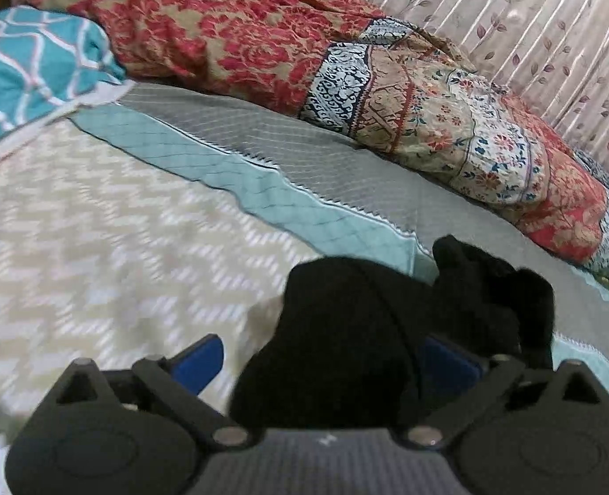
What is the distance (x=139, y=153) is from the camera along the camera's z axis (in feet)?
1.065

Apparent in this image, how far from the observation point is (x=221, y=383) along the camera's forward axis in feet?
0.589

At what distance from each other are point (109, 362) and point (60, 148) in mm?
271

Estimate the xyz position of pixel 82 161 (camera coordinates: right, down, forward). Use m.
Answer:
(-0.238, -0.093, 0.285)

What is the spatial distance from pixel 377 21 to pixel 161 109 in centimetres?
54.1

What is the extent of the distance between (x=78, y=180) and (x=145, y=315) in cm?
18.1

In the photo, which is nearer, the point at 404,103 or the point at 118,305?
the point at 118,305

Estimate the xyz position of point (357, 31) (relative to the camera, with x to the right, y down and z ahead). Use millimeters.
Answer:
(108, -483, 613)

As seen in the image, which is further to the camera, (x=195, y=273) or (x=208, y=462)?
(x=195, y=273)

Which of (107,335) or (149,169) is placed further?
(149,169)

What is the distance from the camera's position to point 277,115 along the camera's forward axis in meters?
0.455

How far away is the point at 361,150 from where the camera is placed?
48.3cm

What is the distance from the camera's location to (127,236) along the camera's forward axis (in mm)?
238

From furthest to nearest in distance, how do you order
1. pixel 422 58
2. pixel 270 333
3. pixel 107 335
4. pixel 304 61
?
pixel 422 58, pixel 304 61, pixel 270 333, pixel 107 335

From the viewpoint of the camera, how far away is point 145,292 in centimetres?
20.1

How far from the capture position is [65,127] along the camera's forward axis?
0.313 meters

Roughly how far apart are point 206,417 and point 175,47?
543 mm

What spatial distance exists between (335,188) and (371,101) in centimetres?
17.3

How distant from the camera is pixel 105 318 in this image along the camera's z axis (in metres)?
0.184

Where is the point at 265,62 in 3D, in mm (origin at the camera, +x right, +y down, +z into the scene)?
(-64, -282, 445)

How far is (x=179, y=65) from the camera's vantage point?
441 millimetres

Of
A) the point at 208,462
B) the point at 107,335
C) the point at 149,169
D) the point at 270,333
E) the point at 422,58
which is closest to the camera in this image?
the point at 208,462

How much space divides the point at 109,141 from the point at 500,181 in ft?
1.873
